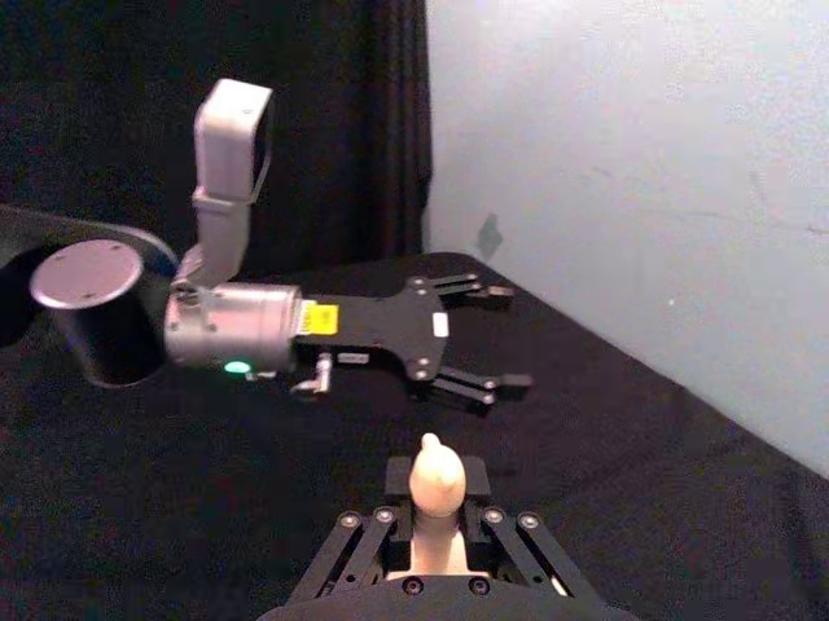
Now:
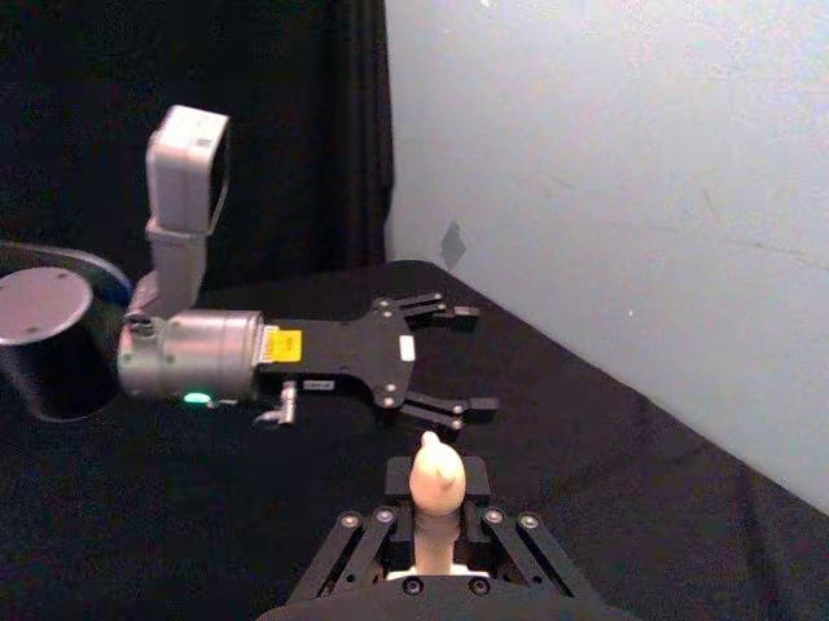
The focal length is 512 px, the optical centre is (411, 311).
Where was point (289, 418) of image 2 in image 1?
[324, 387]
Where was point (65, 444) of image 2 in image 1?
[114, 415]
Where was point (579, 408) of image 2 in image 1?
[615, 398]
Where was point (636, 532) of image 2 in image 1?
[672, 521]
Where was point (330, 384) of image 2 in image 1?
[365, 358]
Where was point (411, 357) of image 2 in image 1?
[444, 334]
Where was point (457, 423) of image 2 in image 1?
[489, 398]
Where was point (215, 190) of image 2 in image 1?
[258, 160]
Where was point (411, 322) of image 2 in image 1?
[445, 301]
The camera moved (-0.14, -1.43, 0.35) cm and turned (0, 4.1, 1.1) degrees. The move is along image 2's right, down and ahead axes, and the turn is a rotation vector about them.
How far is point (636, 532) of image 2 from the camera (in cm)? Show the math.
Match in image 1: (672, 521)
Lens distortion: small
With the camera's turn undone = (672, 521) rotated by (0, -4.1, -1.1) degrees = (631, 510)
Disparity in y = 510 − 532 = -22 px
Pixels from centre = 510 − 311 = 199 px
Depth = (focal length × move down − pixels from centre × move ahead) / disparity = (512 × (-1.43) − 199 × 0.35) / (-22) = (-732.16 − 69.65) / (-22) = -801.81 / (-22) = 36.4 cm
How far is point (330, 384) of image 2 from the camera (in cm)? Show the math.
Match in image 1: (365, 358)
Lens distortion: small
With the camera's turn undone = (365, 358) rotated by (0, -4.1, -1.1) degrees = (329, 360)
Disparity in y = 360 − 384 = -24 px
Pixels from centre = 360 − 311 = 49 px
Depth = (focal length × move down − pixels from centre × move ahead) / disparity = (512 × (-1.43) − 49 × 0.35) / (-24) = (-732.16 − 17.15) / (-24) = -749.31 / (-24) = 31.2 cm
